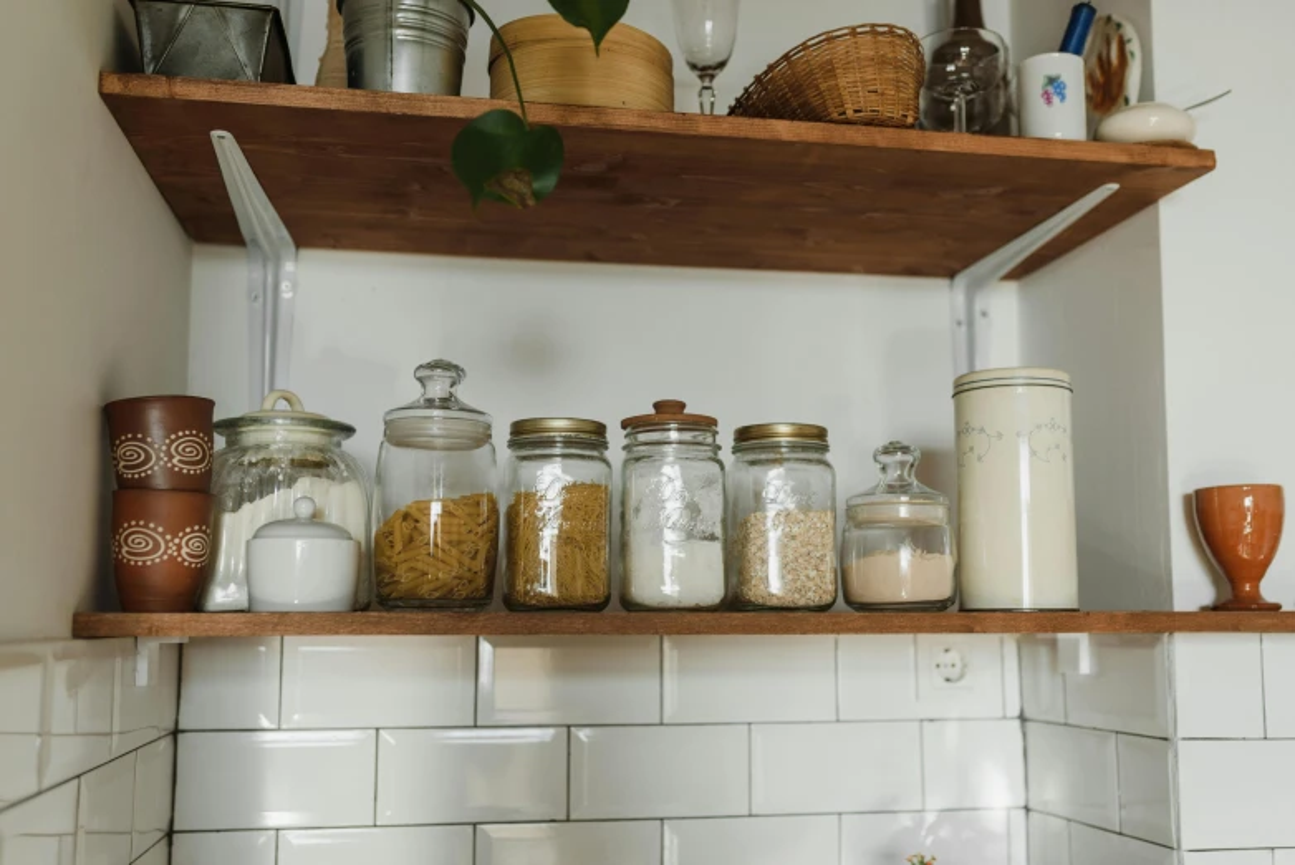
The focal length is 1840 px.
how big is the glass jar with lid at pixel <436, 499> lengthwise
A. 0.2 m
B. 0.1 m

A

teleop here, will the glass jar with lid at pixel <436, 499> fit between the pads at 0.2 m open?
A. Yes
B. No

A

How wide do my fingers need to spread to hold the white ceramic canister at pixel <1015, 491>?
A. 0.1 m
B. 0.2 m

A

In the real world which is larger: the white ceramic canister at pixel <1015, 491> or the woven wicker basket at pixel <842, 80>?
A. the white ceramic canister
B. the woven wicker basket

A

